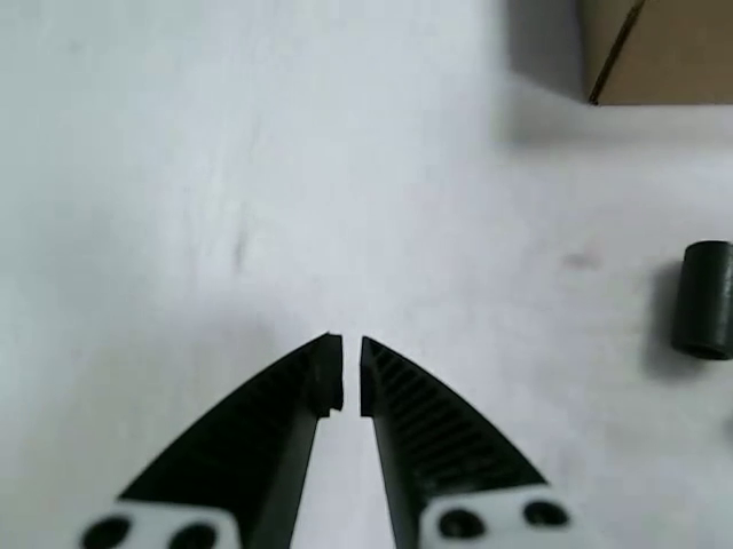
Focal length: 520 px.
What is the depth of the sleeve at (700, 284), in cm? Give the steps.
Real size ≈ 3.6 cm
Edge pixels: (700, 241), (700, 358)
Apparent size = 358 - 241 = 117 px
Distance = focal length · real size / apparent size = 520 · 3.6 / 117 = 16.0 cm
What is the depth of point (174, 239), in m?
0.199
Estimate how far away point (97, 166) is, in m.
0.216
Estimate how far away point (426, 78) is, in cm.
21.5
